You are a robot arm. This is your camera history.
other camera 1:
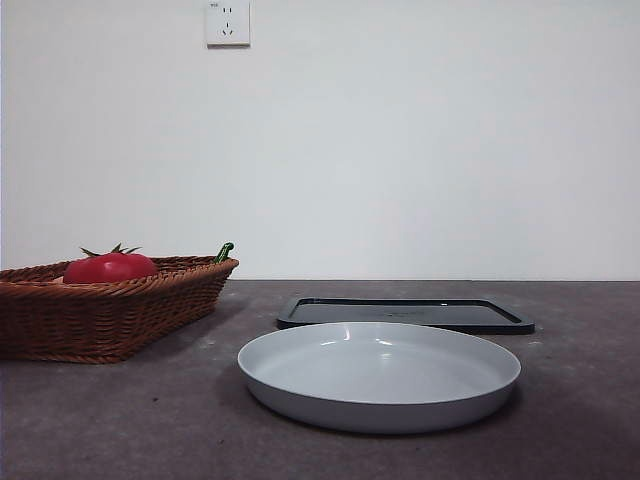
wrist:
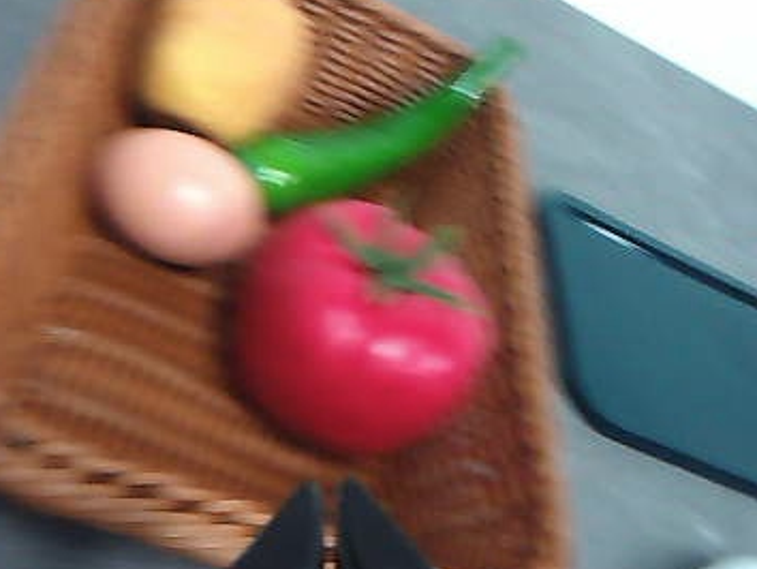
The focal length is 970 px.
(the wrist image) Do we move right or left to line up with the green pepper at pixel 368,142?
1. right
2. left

1

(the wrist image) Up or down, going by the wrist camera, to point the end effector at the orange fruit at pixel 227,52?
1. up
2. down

1

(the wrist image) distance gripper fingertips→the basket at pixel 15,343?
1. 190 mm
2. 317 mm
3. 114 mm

1

